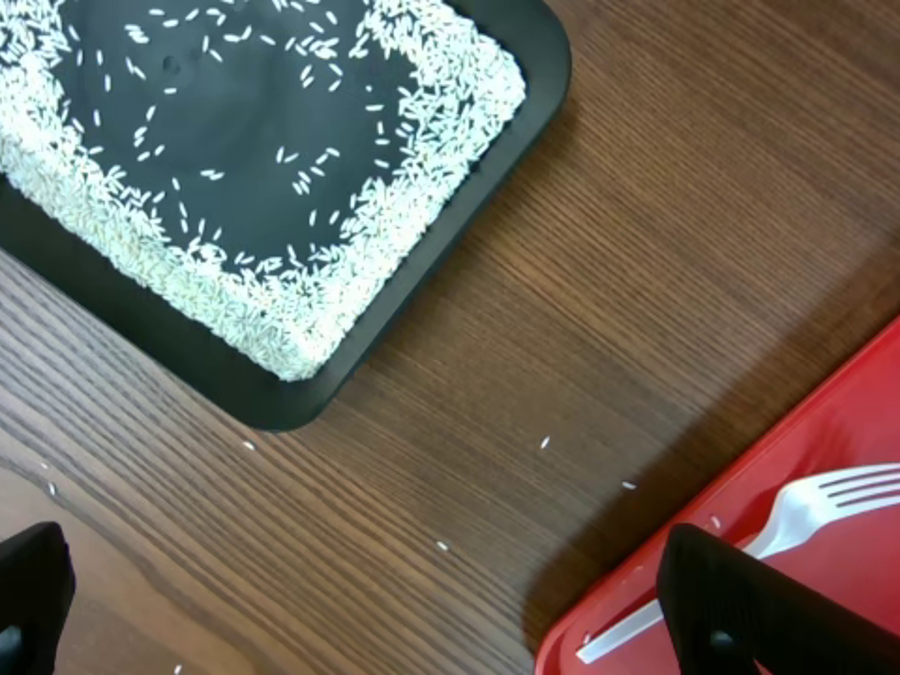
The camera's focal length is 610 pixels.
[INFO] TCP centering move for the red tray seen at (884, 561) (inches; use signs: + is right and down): [+9, +5]
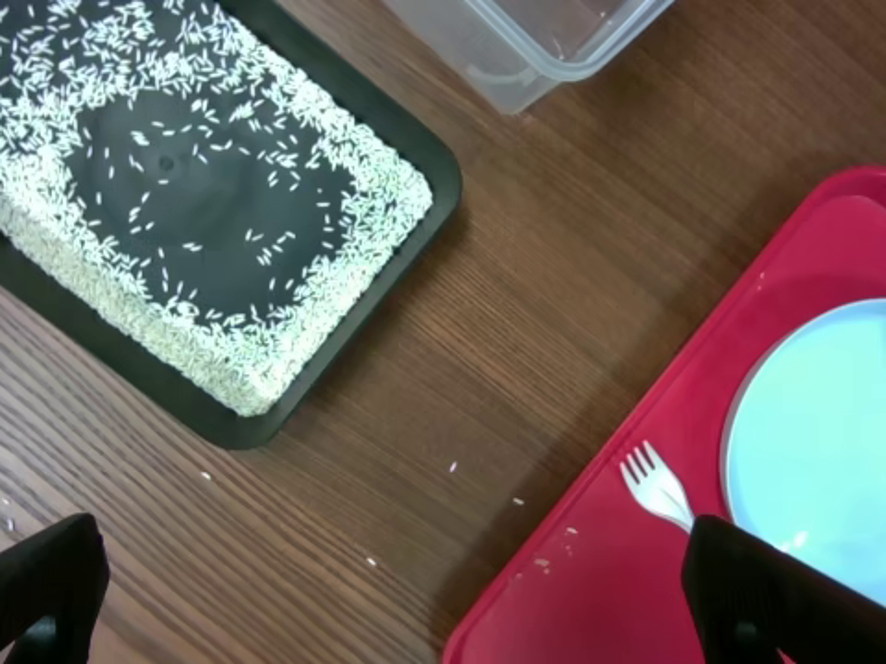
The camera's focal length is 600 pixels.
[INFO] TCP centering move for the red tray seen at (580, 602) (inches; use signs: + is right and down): [+4, +9]
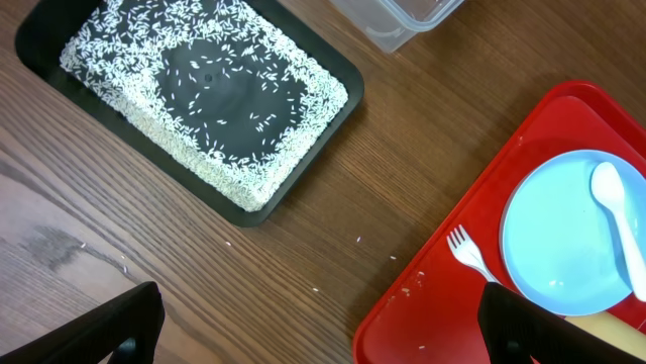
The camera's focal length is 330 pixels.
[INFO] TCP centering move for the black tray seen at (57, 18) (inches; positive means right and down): [-10, -3]
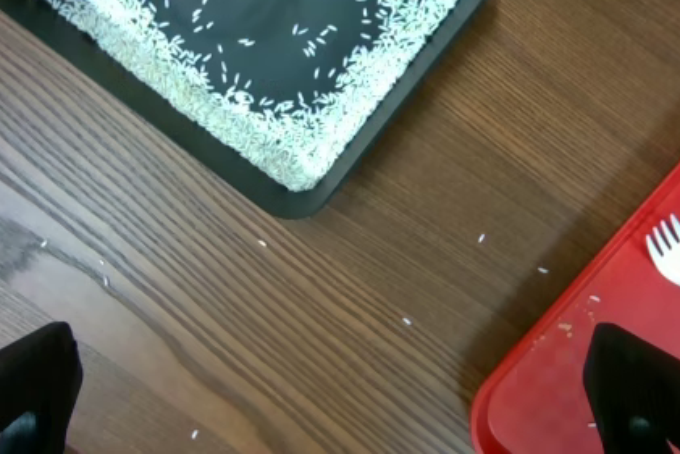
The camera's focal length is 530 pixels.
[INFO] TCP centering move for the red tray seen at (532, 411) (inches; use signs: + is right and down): [+5, +9]
